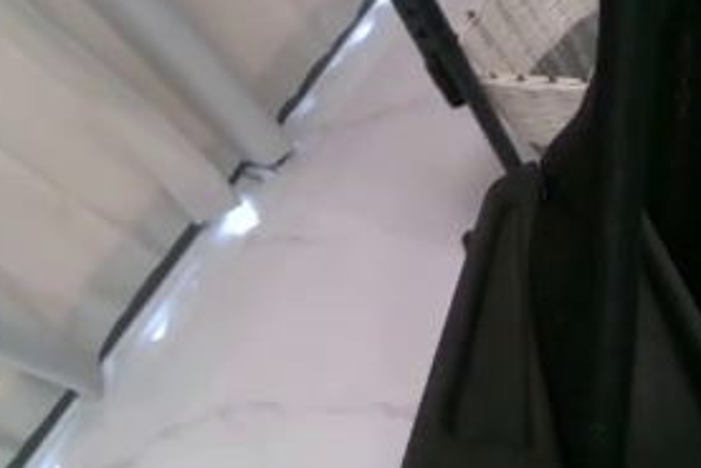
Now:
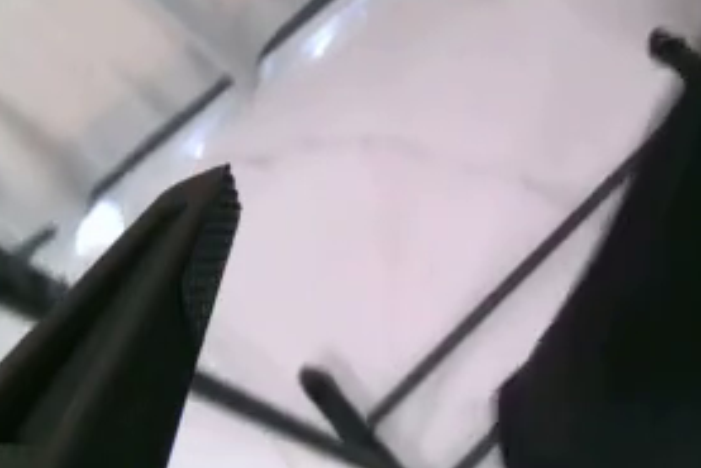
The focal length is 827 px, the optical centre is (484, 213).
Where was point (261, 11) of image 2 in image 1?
[91, 315]
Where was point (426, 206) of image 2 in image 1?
[299, 462]
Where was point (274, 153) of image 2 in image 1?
[137, 452]
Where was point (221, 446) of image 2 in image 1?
out of view
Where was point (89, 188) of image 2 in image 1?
out of view
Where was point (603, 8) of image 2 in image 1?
[415, 223]
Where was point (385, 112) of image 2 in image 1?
[238, 379]
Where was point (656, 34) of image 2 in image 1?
[467, 235]
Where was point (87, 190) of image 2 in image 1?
out of view
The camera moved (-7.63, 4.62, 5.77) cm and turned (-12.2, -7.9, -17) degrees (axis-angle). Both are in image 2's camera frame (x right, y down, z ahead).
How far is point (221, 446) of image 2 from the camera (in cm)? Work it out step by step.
Match in image 1: out of view, so can't triangulate
Estimated depth ≈ 120.1 cm
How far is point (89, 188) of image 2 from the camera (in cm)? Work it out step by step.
Match in image 1: out of view, so can't triangulate
Estimated depth ≈ 148.9 cm
